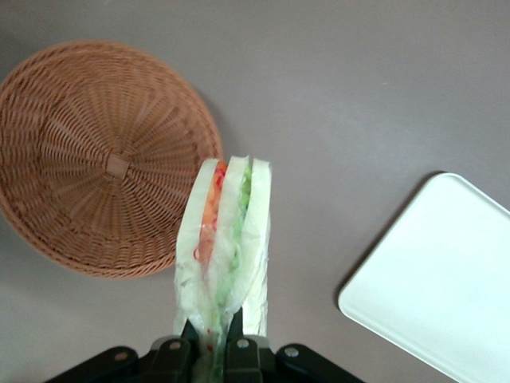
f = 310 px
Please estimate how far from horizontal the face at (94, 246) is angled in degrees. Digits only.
59

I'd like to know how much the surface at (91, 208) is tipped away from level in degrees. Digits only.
1

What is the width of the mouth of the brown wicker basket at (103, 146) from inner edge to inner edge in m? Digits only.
0.269

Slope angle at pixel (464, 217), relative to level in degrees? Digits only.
1

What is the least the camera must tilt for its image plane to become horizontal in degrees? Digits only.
13

